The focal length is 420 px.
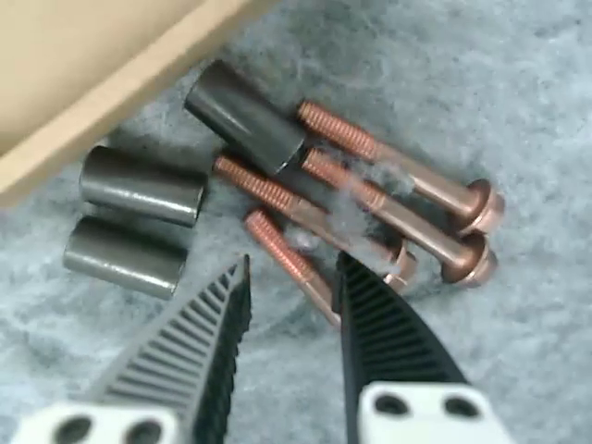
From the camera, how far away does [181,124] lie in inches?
5.50

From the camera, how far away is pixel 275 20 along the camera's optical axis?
0.139 meters

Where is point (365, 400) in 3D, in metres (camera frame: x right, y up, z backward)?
(0.014, -0.032, -0.075)

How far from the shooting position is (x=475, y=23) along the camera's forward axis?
0.142 m

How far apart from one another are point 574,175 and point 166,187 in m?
0.145

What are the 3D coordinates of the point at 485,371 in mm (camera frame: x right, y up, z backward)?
(80, -62, -172)

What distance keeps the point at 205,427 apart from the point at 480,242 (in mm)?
106

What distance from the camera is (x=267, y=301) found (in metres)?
0.149

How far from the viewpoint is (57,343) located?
0.152 metres

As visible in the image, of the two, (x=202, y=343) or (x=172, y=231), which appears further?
(x=172, y=231)

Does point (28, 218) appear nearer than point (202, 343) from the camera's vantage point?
No

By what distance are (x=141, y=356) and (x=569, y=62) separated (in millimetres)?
164

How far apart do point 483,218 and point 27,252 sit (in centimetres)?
15.4

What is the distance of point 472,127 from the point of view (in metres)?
0.150

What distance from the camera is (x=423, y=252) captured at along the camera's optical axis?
0.507ft

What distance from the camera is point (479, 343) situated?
168 millimetres

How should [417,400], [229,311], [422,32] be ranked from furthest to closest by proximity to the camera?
[422,32]
[229,311]
[417,400]
